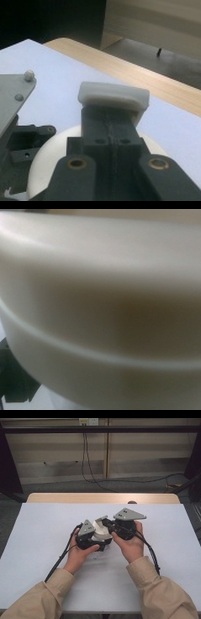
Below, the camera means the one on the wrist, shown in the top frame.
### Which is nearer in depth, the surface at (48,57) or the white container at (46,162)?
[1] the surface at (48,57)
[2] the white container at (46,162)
2

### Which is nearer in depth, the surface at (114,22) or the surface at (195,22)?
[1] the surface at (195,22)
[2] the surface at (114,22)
1

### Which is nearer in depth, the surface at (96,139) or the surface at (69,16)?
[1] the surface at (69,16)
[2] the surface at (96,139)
2

